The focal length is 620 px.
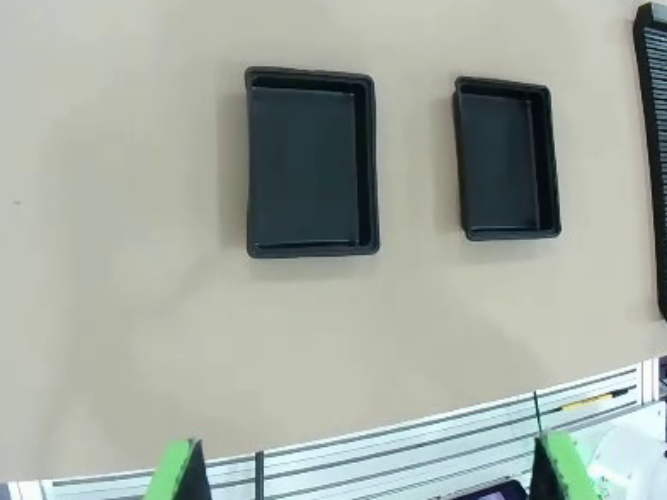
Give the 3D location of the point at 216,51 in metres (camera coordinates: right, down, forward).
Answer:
(-0.122, -0.205, 0.606)

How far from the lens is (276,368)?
0.625m

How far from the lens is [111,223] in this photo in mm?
571

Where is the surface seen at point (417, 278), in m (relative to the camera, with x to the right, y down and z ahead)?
(0.094, 0.031, 0.680)

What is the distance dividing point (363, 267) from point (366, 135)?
14.2cm

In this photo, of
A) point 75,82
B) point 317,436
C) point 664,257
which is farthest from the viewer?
point 664,257

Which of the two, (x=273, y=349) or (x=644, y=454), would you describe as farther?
(x=644, y=454)

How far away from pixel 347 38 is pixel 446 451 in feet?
1.898

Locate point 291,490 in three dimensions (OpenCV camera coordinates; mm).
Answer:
(-58, 319, 772)

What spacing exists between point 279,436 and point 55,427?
23.4 centimetres

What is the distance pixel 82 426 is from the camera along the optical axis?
21.99 inches

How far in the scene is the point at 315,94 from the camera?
639mm

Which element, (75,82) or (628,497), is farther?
(628,497)

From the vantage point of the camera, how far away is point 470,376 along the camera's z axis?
70.3 centimetres

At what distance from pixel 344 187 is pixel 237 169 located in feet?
0.380

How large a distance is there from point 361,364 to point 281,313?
0.106 metres

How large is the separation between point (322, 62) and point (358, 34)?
0.056m

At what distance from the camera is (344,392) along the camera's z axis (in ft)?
2.134

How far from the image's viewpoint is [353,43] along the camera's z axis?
2.154 ft

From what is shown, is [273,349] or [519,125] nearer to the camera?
[273,349]

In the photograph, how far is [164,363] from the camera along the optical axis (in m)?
0.587

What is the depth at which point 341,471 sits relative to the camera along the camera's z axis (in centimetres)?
79.3

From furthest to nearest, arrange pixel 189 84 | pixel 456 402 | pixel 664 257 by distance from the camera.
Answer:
pixel 664 257
pixel 456 402
pixel 189 84
